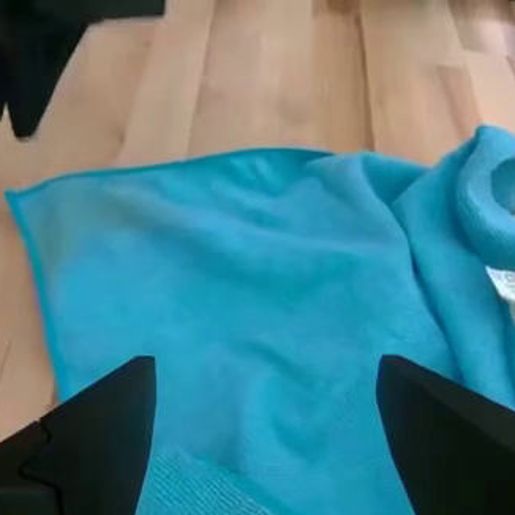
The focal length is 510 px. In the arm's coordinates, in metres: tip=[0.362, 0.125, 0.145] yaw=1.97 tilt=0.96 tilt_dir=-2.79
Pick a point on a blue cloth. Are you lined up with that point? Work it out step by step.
Blue cloth: pixel (259, 266)
Spot straight below the gripper: (230, 499)
Offset right in the image ≈ 0.018 m
Offset up in the image ≈ 0.129 m
Image right, in the arm's axes = (cos(yaw), sin(yaw)) = (cos(1.97), sin(1.97)) = (-0.389, 0.921)
Image up, in the arm's axes = (-sin(yaw), cos(yaw)) = (-0.921, -0.389)
Move = offset right × image right + offset up × image up = 0.018 × (-0.389, 0.921) + 0.129 × (-0.921, -0.389) = (-0.126, -0.034) m
Goal = tip + move = (0.362, 0.125) + (-0.126, -0.034) = (0.236, 0.091) m
Length of the move = √((-0.126)² + (-0.034)²) = 0.131 m
Lined up (within 0.02 m)? 0.131 ≥ 0.02, so no
